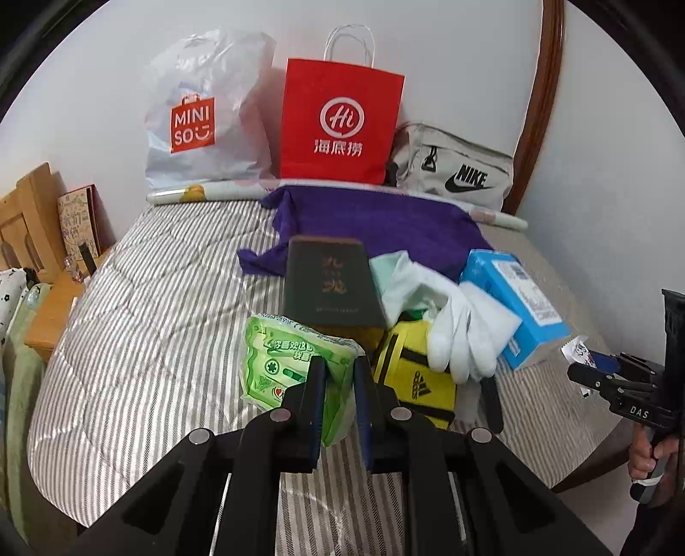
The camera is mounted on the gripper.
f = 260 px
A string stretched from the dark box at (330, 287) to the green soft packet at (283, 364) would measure 9.9 cm.
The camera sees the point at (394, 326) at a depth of 23.0 cm.
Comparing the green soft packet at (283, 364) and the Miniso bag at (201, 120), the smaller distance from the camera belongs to the green soft packet.
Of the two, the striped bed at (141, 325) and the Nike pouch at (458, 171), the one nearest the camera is the striped bed.
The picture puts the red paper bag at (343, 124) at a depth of 42.8 cm.
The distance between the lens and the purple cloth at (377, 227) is 41.9 cm.
